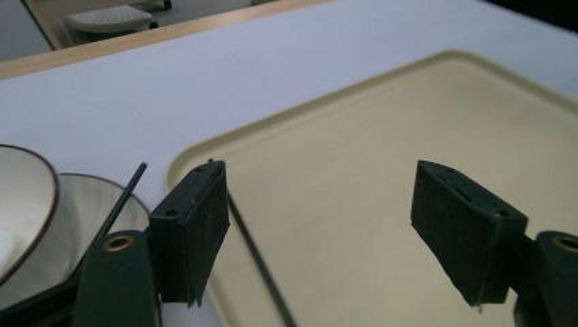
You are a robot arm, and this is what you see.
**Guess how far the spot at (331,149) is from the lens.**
Roughly 25.9 centimetres.

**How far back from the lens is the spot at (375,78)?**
That's 31.7 centimetres.

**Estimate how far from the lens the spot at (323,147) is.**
I'd say 26.0 centimetres.

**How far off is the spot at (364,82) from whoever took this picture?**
It's about 31.1 centimetres away.

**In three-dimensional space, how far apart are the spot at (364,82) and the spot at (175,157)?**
It comes to 20.3 centimetres.

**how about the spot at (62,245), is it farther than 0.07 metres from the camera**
yes

